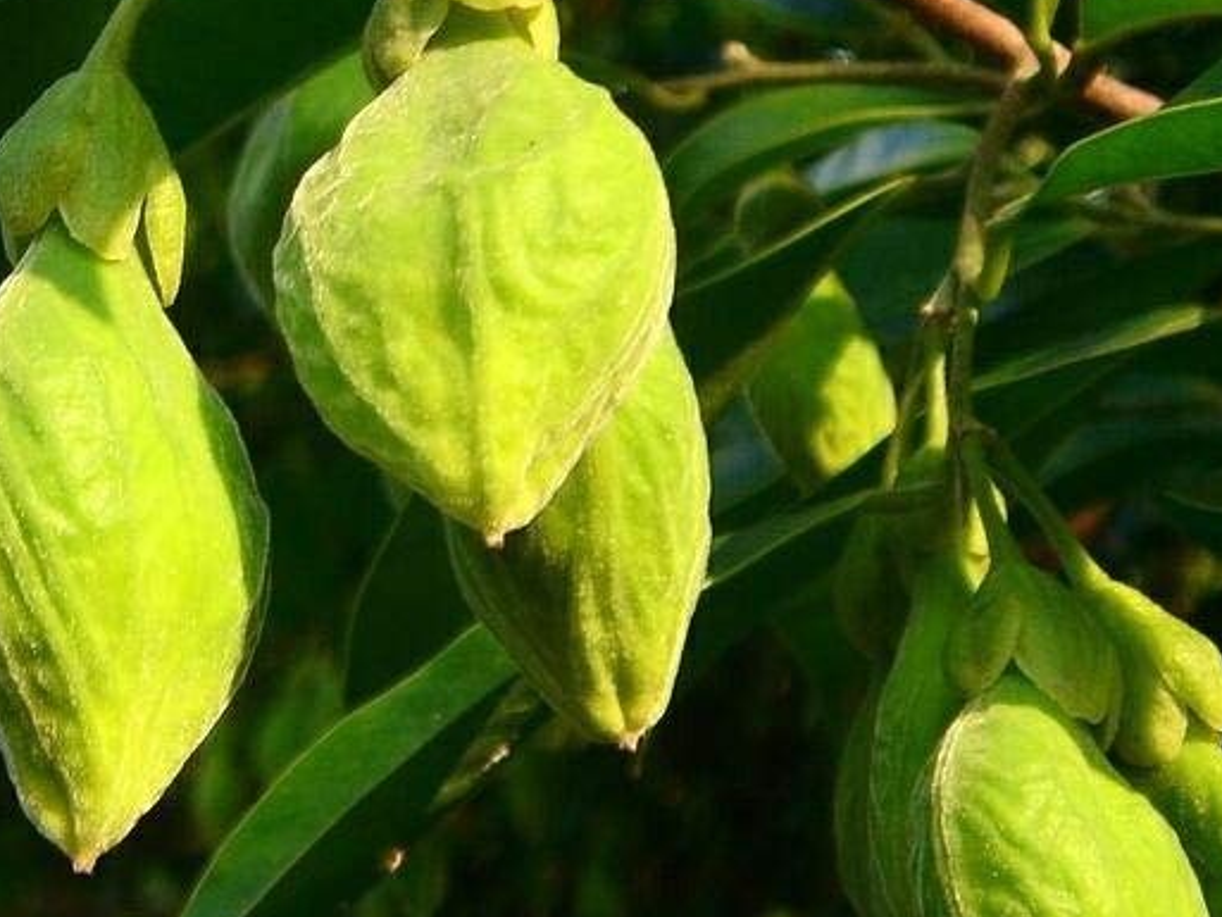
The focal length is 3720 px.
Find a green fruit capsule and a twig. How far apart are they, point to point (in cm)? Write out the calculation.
Green fruit capsule: pixel (86, 539), depth ~ 18.5 cm
Twig: pixel (808, 75), depth ~ 26.3 cm
Offset in the image plane ~ 5.4 cm
Depth offset = 26.3 - 18.5 = 7.8 cm
Straight-line distance = sqrt(offset in the image plane**2 + depth offset**2) = sqrt(5.4**2 + 7.8**2) = 9.5 cm
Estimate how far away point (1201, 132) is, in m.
0.211
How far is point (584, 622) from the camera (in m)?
0.191
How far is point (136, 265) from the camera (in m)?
0.202
